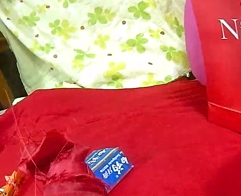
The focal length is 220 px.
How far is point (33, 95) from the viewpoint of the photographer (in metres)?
0.79

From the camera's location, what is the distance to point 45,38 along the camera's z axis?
3.323 ft

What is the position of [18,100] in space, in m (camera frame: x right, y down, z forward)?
(-0.502, -0.003, 1.000)

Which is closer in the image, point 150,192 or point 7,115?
point 150,192

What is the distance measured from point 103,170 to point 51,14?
95.2cm

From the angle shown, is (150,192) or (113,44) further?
(113,44)

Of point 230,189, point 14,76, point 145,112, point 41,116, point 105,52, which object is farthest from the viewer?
point 14,76

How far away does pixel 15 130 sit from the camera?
68.4 centimetres

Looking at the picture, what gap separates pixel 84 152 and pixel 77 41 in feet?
3.15

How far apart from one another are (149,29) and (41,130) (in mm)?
635

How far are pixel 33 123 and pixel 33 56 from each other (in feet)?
1.80

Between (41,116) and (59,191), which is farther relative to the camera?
(41,116)

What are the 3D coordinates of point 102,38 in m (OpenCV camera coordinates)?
(-0.072, -0.285, 0.999)

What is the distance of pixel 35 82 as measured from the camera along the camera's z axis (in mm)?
1155

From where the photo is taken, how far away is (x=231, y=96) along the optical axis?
0.34 meters

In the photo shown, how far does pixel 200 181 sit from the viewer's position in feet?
0.91

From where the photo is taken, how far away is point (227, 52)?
32.4 centimetres

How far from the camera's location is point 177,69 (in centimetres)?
86.0

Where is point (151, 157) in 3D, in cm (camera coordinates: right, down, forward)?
(5.4, 9.8, 35.6)

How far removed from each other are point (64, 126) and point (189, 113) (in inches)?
14.38

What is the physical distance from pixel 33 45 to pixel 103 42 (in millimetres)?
334

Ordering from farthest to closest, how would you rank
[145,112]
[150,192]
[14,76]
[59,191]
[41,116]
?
[14,76] > [41,116] > [145,112] > [150,192] > [59,191]

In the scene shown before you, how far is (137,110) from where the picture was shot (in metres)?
0.57
